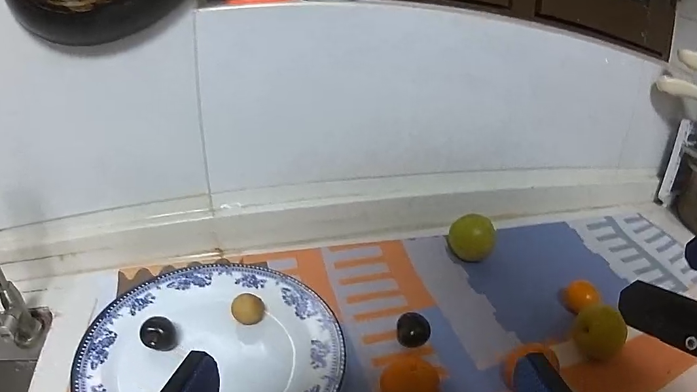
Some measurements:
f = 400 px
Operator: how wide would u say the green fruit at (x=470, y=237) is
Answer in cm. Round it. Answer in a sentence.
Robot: A gripper closing on the green fruit at (x=470, y=237) needs an opening of about 5 cm.
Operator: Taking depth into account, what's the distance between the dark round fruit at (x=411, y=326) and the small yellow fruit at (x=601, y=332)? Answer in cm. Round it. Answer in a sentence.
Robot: As the crow flies, the dark round fruit at (x=411, y=326) to the small yellow fruit at (x=601, y=332) is 16 cm.
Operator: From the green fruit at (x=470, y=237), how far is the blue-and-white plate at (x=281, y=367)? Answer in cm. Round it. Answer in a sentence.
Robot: The direct distance between the green fruit at (x=470, y=237) and the blue-and-white plate at (x=281, y=367) works out to 22 cm.
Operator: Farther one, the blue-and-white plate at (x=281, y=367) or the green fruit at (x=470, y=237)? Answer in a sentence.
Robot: Measured from the camera, the farther of the blue-and-white plate at (x=281, y=367) and the green fruit at (x=470, y=237) is the green fruit.
